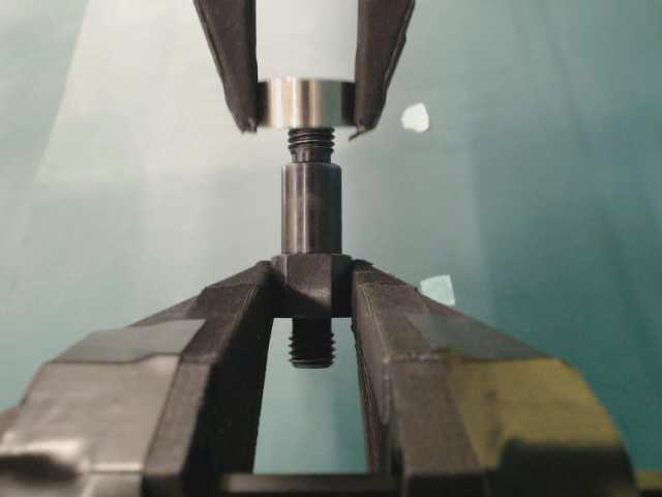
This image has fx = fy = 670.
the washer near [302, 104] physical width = 1.1 centimetres
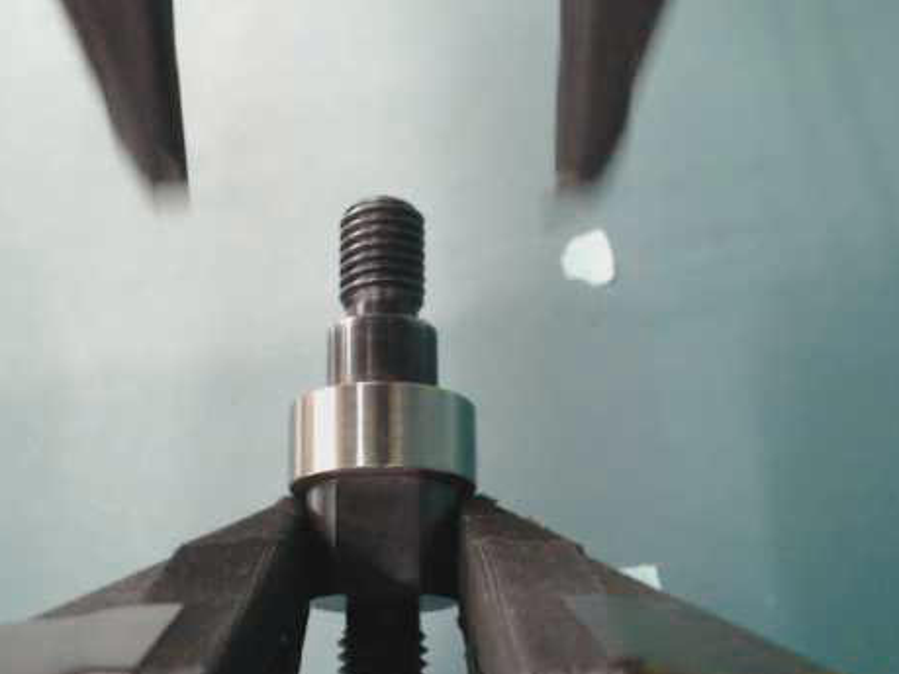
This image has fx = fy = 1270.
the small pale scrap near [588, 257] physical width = 1.2 centimetres
